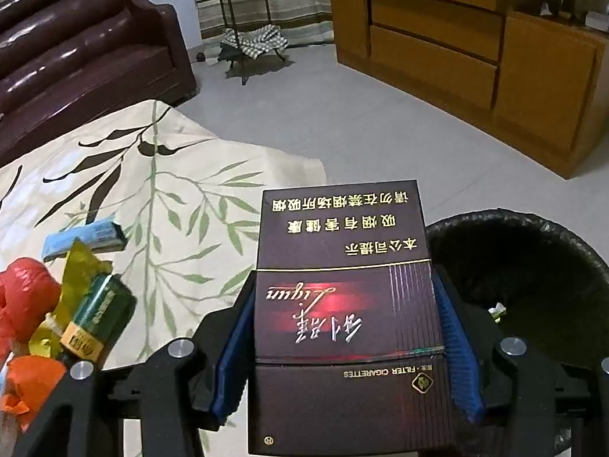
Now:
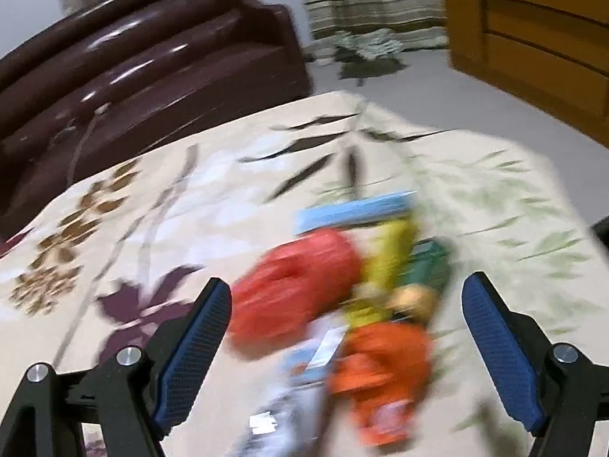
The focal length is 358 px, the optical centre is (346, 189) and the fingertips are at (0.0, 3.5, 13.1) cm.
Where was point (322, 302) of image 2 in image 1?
[22, 330]
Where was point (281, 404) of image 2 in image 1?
out of view
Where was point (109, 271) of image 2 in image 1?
out of view
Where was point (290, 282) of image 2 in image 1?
out of view
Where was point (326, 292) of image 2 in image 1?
[21, 320]
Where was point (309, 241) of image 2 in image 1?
[12, 271]
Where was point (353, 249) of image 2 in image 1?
[49, 279]
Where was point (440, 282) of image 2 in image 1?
[111, 317]
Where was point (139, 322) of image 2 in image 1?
out of view
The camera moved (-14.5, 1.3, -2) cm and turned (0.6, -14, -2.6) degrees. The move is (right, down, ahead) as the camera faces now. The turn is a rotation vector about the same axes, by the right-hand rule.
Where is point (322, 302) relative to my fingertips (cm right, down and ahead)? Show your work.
Same point in image 1: (22, 330)
Lens distortion: too large to triangulate
Depth ≈ 19.3 cm
Right of the camera ≈ -1.3 cm
Down from the camera ≈ 6.3 cm
From the fingertips = (right, down, depth) − fingertips = (-1.3, 6.3, 19.3) − (0.0, 3.5, 13.1) = (-1.3, 2.8, 6.2) cm
Between the fingers? no
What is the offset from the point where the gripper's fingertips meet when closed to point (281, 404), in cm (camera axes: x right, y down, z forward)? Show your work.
Same point in image 1: out of view, so can't triangulate
Depth ≈ 14.6 cm
Right of the camera ≈ -3.1 cm
Down from the camera ≈ 10.2 cm
From the fingertips = (right, down, depth) − fingertips = (-3.1, 10.2, 14.6) − (0.0, 3.5, 13.1) = (-3.1, 6.7, 1.5) cm
Between the fingers? no
